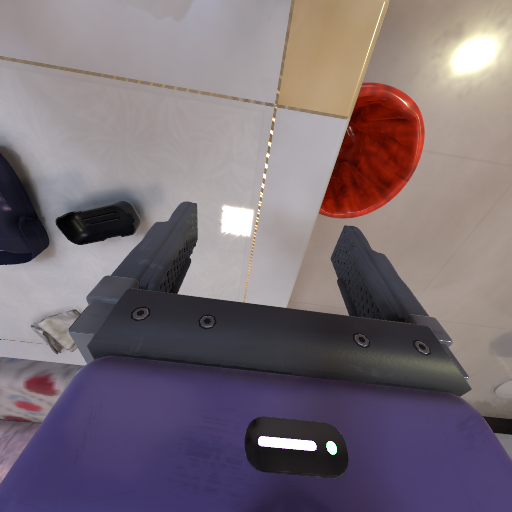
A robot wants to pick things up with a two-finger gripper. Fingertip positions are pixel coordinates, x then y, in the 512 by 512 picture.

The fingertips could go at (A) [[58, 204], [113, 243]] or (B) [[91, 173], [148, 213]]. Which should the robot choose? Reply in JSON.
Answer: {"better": "A", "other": "slips"}

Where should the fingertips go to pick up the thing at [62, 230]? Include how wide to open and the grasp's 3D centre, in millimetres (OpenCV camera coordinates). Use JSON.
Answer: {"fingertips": [[88, 197], [117, 238]], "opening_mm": 73, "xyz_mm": [-238, -57, 352]}

